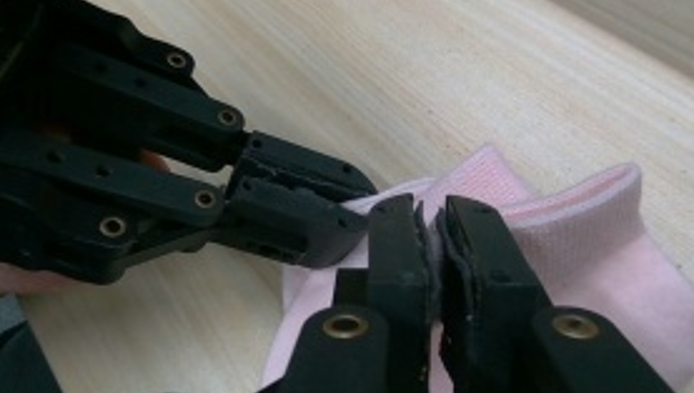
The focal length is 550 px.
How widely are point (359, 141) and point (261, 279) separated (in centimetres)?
5.7

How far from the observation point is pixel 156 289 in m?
0.189

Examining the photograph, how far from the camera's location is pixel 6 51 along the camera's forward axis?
0.123 m

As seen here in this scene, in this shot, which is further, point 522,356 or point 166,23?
point 166,23

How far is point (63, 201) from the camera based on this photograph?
0.119m

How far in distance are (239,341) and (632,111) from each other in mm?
143

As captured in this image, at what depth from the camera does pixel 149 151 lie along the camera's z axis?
155 mm

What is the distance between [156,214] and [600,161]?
0.127 m

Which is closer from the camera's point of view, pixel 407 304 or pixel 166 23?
pixel 407 304

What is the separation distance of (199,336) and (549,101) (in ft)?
0.450

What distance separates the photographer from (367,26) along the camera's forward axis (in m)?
0.211

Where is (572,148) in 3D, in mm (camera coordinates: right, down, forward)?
(71, -15, 166)

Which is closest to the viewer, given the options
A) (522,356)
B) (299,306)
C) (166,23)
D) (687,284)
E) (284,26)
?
(522,356)

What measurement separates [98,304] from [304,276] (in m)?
0.078

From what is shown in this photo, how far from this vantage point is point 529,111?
0.176 meters

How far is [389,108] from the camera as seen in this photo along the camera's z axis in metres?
0.192

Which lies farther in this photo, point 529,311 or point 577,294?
point 577,294

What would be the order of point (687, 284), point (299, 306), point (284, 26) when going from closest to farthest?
point (687, 284)
point (299, 306)
point (284, 26)

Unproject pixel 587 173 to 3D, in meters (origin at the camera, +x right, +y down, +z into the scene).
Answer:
(0.073, -0.007, 0.162)

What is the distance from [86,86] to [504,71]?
128 millimetres

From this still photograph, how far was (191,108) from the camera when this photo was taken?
0.481ft

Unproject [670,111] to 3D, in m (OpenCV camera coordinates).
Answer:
(0.100, -0.026, 0.162)

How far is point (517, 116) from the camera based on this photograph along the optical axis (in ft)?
0.580
